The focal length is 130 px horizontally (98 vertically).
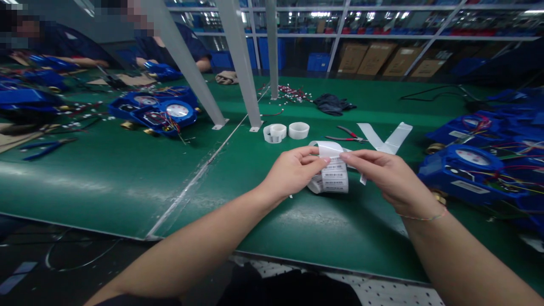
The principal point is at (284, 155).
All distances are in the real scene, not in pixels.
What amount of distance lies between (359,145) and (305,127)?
0.606 feet

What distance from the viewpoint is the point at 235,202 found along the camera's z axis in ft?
0.630

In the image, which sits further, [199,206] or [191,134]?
[191,134]

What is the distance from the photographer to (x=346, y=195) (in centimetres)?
29.1

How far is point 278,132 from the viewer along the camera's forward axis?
0.408 m

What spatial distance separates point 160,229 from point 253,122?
1.368 ft

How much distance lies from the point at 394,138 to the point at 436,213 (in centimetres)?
37.7

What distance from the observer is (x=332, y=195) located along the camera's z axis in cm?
29.2

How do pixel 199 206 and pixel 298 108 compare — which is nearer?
pixel 199 206

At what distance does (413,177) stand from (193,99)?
2.268ft

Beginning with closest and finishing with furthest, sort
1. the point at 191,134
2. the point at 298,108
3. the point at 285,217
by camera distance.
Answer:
the point at 285,217 < the point at 191,134 < the point at 298,108

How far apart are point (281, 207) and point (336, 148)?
0.194m

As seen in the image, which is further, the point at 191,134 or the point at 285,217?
the point at 191,134

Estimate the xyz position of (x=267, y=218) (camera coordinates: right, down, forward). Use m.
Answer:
(-0.033, 0.164, 0.260)

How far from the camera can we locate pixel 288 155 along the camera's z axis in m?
0.212

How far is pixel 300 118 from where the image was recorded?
0.541 metres

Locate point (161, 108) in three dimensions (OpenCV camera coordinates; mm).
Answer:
(-375, -191, 404)

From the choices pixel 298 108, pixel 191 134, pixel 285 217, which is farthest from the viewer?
pixel 298 108

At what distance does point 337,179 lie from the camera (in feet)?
0.768

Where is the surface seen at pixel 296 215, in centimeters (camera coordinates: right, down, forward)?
(2.4, 15.8, 26.2)

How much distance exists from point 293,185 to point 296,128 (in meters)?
0.294

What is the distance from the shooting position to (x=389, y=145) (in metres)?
0.417

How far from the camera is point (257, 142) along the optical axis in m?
0.435
